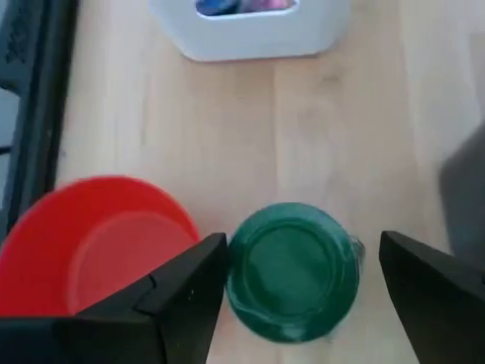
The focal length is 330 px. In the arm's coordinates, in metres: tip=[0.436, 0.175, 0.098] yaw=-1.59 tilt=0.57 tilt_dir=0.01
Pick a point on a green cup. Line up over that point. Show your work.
Green cup: pixel (292, 270)
Where the gripper would land: (301, 242)
Offset right in the picture ≈ -0.004 m
Offset up in the picture ≈ -0.009 m
Picture right, in the arm's axes = (cos(yaw), sin(yaw)) = (cos(-1.59), sin(-1.59)) = (-0.019, -1.000)
Picture up, in the arm's axes = (-sin(yaw), cos(yaw)) = (1.000, -0.019)
Move = offset right × picture right + offset up × picture up = -0.004 × (-0.019, -1.000) + (-0.009) × (1.000, -0.019) = (-0.009, 0.004) m
Target = tip + move = (0.436, 0.175) + (-0.009, 0.004) = (0.427, 0.179) m
Length of the move = √((-0.009)² + 0.004²) = 0.010 m
Lined up to begin with (within 0.02 m)? 0.010 < 0.02, so yes
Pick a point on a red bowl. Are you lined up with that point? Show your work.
Red bowl: pixel (87, 252)
Where the gripper would land: (301, 242)
Offset right in the picture ≈ -0.125 m
Offset up in the picture ≈ -0.002 m
Picture right, in the arm's axes = (cos(yaw), sin(yaw)) = (cos(-1.59), sin(-1.59)) = (-0.019, -1.000)
Picture up, in the arm's axes = (-sin(yaw), cos(yaw)) = (1.000, -0.019)
Move = offset right × picture right + offset up × picture up = -0.125 × (-0.019, -1.000) + (-0.002) × (1.000, -0.019) = (0.000, 0.125) m
Target = tip + move = (0.436, 0.175) + (0.000, 0.125) = (0.436, 0.300) m
Length of the move = √(0.000² + 0.125²) = 0.125 m
Lined up (within 0.02 m)? 0.125 ≥ 0.02, so no
